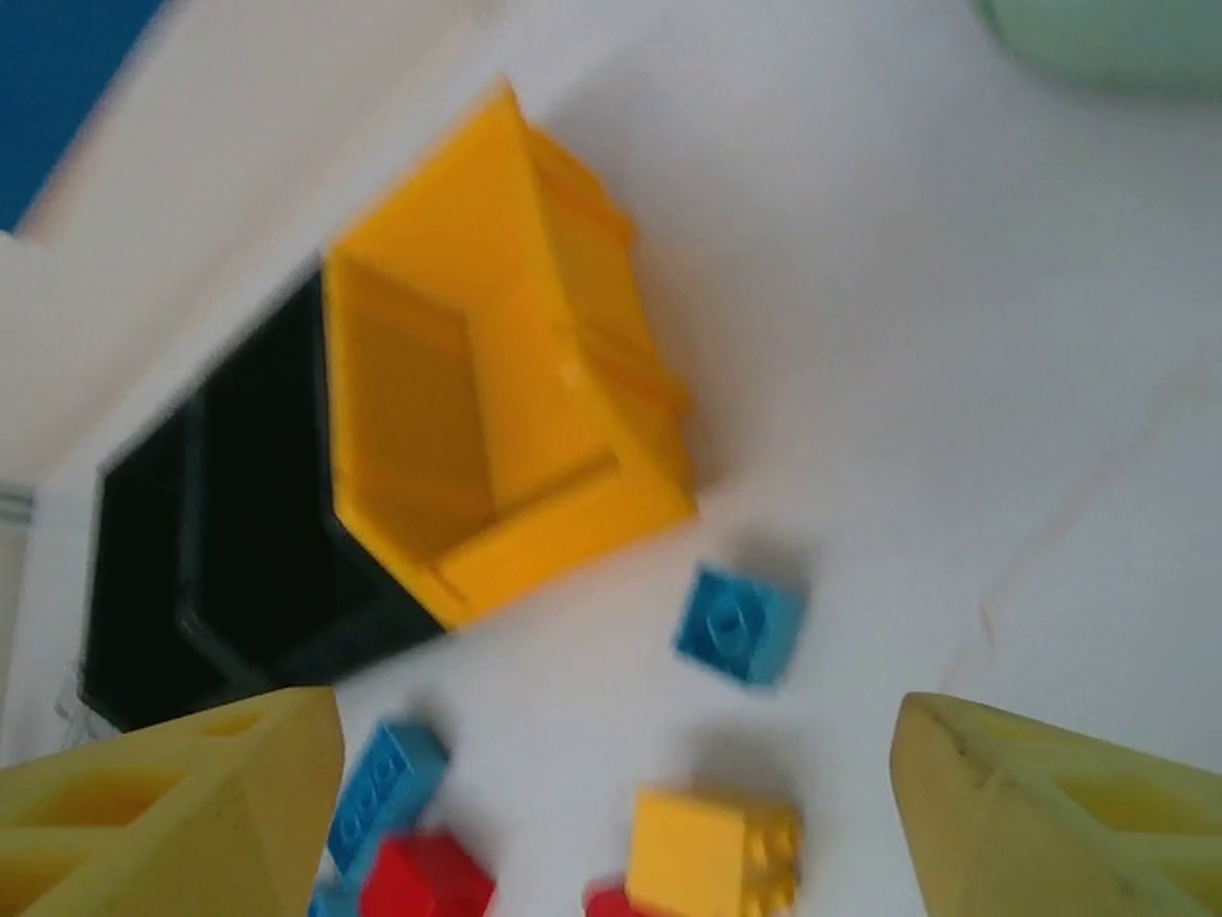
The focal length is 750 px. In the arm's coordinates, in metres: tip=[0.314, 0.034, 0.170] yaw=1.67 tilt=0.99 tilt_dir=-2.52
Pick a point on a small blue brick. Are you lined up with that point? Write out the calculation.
Small blue brick: pixel (739, 621)
Spot straight below the gripper: (954, 729)
Error right in the picture ≈ -0.054 m
Error up in the picture ≈ 0.032 m
Picture right, in the arm's axes = (cos(yaw), sin(yaw)) = (cos(1.67), sin(1.67)) = (-0.099, 0.995)
Picture up, in the arm's axes = (-sin(yaw), cos(yaw)) = (-0.995, -0.099)
Move = error right * picture right + error up * picture up = -0.054 * (-0.099, 0.995) + 0.032 * (-0.995, -0.099) = (-0.026, -0.057) m
Target = tip + move = (0.314, 0.034) + (-0.026, -0.057) = (0.288, -0.023) m
Length of the move = sqrt((-0.026)^2 + (-0.057)^2) = 0.063 m
Lined up (within 0.02 m)? 0.063 >= 0.02, so no
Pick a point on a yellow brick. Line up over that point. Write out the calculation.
Yellow brick: pixel (715, 854)
Spot straight below the gripper: (954, 729)
Error right in the picture ≈ -0.062 m
Error up in the picture ≈ -0.034 m
Picture right, in the arm's axes = (cos(yaw), sin(yaw)) = (cos(1.67), sin(1.67)) = (-0.099, 0.995)
Picture up, in the arm's axes = (-sin(yaw), cos(yaw)) = (-0.995, -0.099)
Move = error right * picture right + error up * picture up = -0.062 * (-0.099, 0.995) + (-0.034) * (-0.995, -0.099) = (0.040, -0.058) m
Target = tip + move = (0.314, 0.034) + (0.040, -0.058) = (0.354, -0.024) m
Length of the move = sqrt(0.040^2 + (-0.058)^2) = 0.070 m
Lined up to begin with (within 0.02 m)? 0.070 >= 0.02, so no
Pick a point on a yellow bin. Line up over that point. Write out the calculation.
Yellow bin: pixel (506, 402)
Spot straight below the gripper: (954, 729)
Error right in the picture ≈ -0.178 m
Error up in the picture ≈ 0.144 m
Picture right, in the arm's axes = (cos(yaw), sin(yaw)) = (cos(1.67), sin(1.67)) = (-0.099, 0.995)
Picture up, in the arm's axes = (-sin(yaw), cos(yaw)) = (-0.995, -0.099)
Move = error right * picture right + error up * picture up = -0.178 * (-0.099, 0.995) + 0.144 * (-0.995, -0.099) = (-0.126, -0.191) m
Target = tip + move = (0.314, 0.034) + (-0.126, -0.191) = (0.188, -0.157) m
Length of the move = sqrt((-0.126)^2 + (-0.191)^2) = 0.229 m
Lined up to begin with (within 0.02 m)? 0.229 >= 0.02, so no
